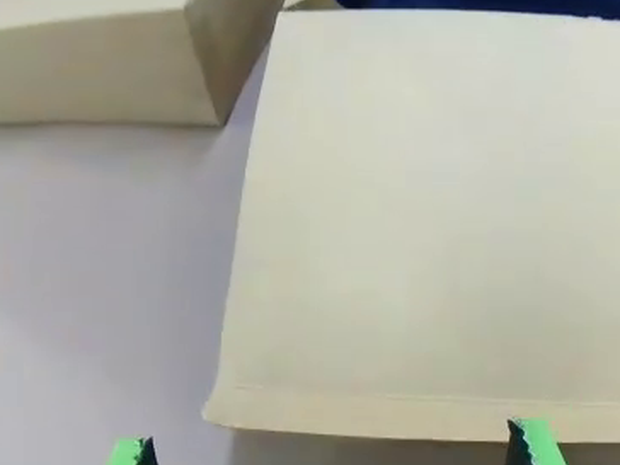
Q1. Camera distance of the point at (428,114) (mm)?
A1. 242 millimeters or so.

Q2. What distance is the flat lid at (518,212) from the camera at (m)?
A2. It's 0.215 meters away.

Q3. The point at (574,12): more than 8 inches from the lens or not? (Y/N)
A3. Y.

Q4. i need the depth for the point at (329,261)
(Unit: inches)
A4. 8.7 inches from the camera.

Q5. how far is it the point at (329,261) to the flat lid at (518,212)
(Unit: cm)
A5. Somewhere around 7.1 centimeters.

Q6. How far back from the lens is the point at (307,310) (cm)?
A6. It's 21.3 centimeters away.

